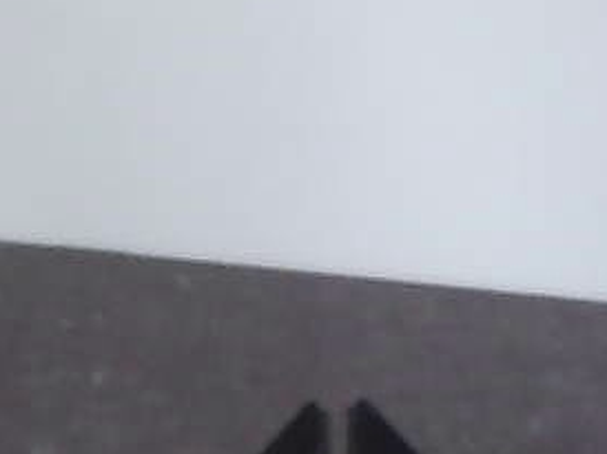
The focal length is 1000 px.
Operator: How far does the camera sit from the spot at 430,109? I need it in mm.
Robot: 750 mm
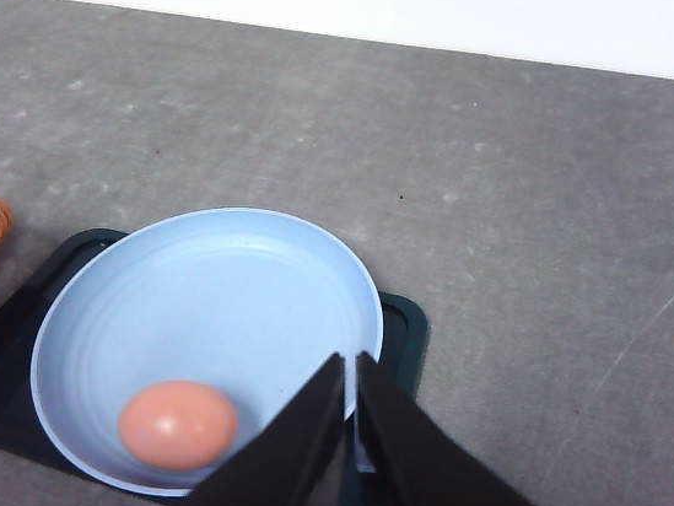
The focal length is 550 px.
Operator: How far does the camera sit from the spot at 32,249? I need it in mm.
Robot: 423 mm
